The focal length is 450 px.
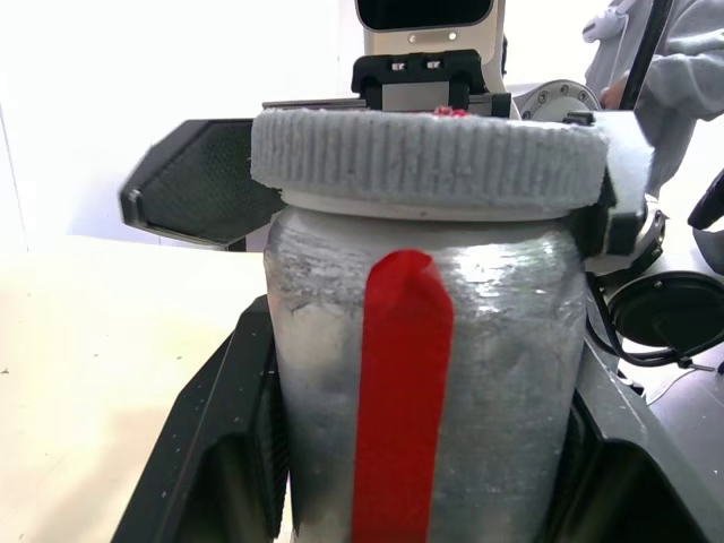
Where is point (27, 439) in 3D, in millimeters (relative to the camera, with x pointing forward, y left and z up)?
(333, 253, -126)

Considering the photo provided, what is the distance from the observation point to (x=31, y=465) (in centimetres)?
31.0

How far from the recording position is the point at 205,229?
3.04 inches

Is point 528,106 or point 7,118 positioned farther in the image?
point 7,118

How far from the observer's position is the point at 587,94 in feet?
0.75

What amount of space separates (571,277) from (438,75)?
8.7cm

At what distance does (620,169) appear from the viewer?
64 mm

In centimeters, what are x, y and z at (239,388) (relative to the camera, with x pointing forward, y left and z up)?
(6.3, 1.7, -1.6)

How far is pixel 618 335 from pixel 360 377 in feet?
0.95

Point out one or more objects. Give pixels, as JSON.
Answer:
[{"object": "jar", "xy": [423, 385]}]

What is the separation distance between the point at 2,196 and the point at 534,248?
2.628ft

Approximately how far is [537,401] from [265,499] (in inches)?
1.60

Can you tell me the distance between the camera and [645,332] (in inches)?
11.11

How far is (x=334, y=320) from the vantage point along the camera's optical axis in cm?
5.8

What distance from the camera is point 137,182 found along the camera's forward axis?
0.218 feet

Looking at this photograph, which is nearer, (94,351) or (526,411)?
(526,411)

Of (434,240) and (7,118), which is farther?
(7,118)

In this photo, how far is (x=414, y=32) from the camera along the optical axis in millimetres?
137
